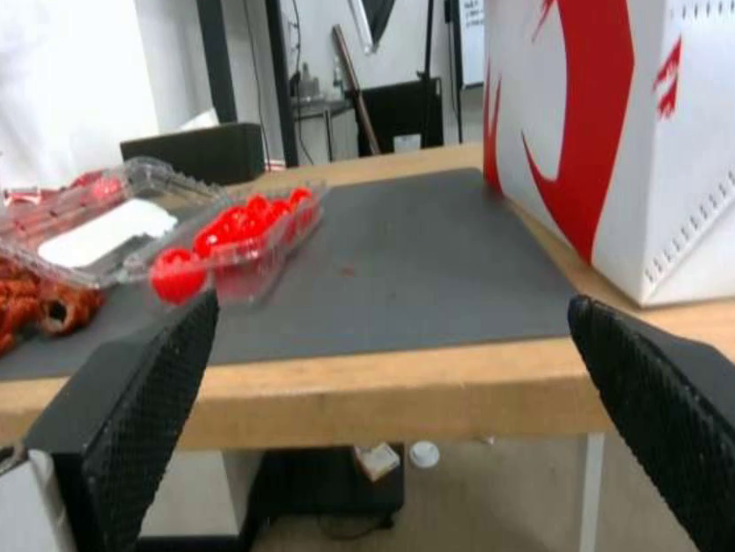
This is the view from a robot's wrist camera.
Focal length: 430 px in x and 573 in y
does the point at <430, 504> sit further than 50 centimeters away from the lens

yes

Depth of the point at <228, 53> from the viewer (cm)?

100.7 centimeters

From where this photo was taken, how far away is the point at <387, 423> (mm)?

193 millimeters

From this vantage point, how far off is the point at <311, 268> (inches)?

12.8 inches

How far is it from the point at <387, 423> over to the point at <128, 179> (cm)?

34.9 centimeters

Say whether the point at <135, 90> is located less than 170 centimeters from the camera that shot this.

yes

